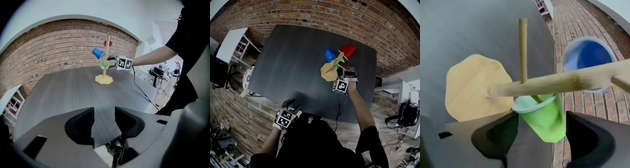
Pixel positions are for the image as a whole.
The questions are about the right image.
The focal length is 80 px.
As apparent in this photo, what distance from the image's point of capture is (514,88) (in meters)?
0.12

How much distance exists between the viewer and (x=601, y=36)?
44.6cm

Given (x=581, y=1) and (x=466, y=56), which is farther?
(x=581, y=1)

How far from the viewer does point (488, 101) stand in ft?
0.60

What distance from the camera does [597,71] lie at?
55mm

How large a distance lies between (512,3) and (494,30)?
8.51 inches

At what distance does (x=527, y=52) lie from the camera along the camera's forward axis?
1.118 feet

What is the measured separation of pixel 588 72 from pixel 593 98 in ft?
1.52

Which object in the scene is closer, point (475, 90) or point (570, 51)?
point (570, 51)

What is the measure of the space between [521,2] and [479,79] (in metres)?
0.47

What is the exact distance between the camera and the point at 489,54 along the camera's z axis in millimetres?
202

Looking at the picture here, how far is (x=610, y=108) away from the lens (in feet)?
0.96

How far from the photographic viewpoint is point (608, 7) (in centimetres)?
33.8

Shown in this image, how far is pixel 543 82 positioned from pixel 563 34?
92.8 centimetres

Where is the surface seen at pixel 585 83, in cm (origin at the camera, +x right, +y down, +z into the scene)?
(5.4, 0.1, 6.2)

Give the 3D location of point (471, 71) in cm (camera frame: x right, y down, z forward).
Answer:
(-11.1, -2.2, 16.0)

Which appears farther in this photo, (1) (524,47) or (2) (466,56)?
(2) (466,56)
